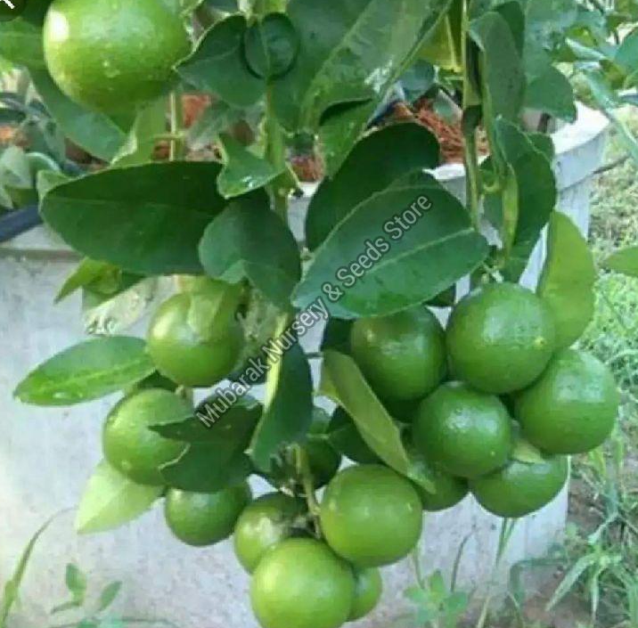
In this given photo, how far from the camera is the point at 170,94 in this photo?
0.50 m

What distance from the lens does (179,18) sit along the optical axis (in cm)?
45

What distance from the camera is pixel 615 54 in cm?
77

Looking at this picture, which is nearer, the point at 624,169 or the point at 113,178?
the point at 113,178

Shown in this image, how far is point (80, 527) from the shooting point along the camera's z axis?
590 millimetres

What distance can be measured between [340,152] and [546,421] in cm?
15

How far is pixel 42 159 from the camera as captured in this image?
3.60 ft

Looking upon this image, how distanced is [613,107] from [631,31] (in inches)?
2.6

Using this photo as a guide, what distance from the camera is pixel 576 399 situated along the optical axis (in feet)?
1.67

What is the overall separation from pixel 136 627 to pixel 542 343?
1063mm

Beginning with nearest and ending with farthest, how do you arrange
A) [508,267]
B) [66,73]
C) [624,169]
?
[66,73], [508,267], [624,169]

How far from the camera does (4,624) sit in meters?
1.49

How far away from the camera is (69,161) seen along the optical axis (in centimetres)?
119

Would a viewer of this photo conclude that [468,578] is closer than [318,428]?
No

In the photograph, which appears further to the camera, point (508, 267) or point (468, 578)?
point (468, 578)

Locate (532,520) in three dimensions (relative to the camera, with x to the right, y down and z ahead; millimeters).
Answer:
(279, 271, 1558)

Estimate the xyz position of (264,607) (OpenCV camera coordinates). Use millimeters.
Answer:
(-25, 134, 542)

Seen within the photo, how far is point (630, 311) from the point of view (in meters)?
2.37

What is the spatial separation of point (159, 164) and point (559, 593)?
1.16m

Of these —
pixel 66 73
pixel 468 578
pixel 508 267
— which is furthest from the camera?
pixel 468 578

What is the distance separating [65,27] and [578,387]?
26cm

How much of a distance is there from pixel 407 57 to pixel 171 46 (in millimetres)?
91

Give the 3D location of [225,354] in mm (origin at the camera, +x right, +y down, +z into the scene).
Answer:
(-38, 16, 486)
